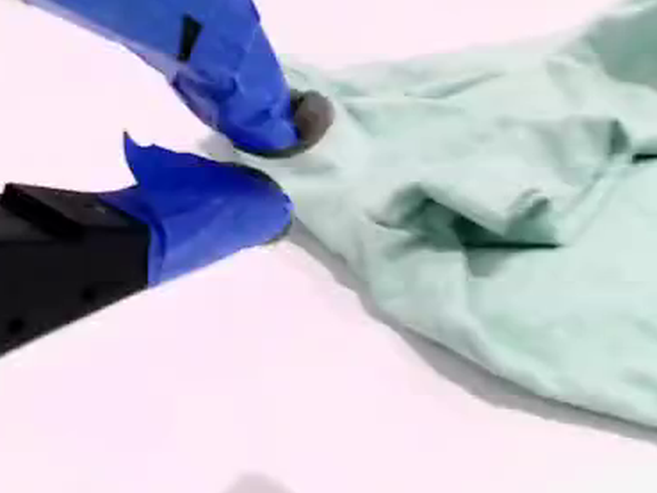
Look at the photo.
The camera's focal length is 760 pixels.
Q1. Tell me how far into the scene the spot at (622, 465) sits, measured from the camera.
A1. Approximately 4.7 in

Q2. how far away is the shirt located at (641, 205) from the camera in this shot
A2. Approximately 6.6 in

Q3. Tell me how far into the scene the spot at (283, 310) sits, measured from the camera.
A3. Approximately 6.9 in

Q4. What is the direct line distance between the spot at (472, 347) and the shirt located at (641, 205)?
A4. Approximately 2.3 in

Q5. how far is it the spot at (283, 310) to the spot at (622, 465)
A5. Approximately 3.2 in

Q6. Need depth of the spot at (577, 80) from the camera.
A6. Approximately 8.2 in

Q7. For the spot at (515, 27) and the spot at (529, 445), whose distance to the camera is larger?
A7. The spot at (515, 27)

